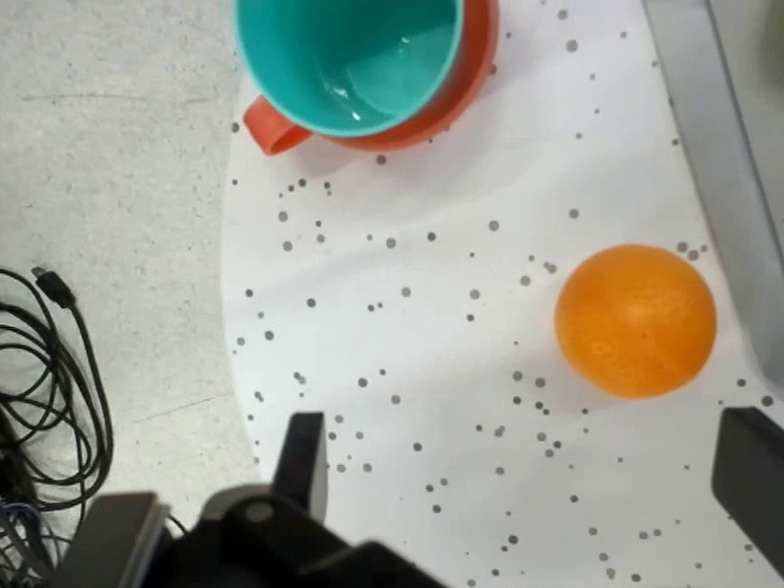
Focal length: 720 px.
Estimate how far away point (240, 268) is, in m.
0.246
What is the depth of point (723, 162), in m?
0.200
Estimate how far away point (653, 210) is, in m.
0.214
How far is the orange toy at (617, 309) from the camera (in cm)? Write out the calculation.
Real span ~ 4.2 cm
Endpoints: (567, 279), (705, 362)
Span in pixels = sqrt((705 - 567)**2 + (362 - 279)**2) = 161 px
Distance from the camera = focal length * real span / span in pixels = 720 * 4.2 / 161 = 18.8 cm
